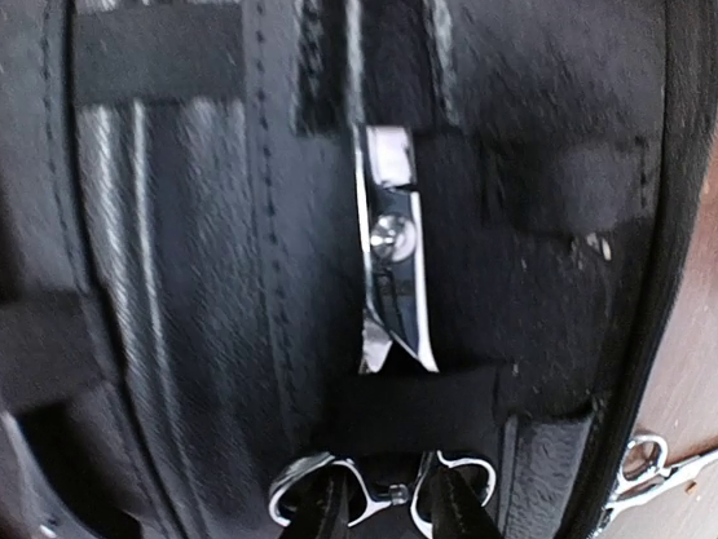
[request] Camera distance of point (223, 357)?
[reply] From where the picture was taken, point (223, 357) is about 7.9 cm away.
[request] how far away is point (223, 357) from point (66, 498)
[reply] The segment joining point (66, 498) and point (223, 357) has a length of 5.3 cm.
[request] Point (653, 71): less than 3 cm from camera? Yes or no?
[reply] No.
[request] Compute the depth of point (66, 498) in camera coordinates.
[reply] The estimated depth of point (66, 498) from the camera is 7.4 cm.
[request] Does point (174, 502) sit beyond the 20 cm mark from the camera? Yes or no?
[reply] No.
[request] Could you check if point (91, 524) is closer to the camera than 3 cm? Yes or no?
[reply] No.
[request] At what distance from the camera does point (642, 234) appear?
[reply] Relative to the camera, point (642, 234) sits at a depth of 7.9 cm.
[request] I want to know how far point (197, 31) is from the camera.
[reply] The camera is separated from point (197, 31) by 6.4 cm.
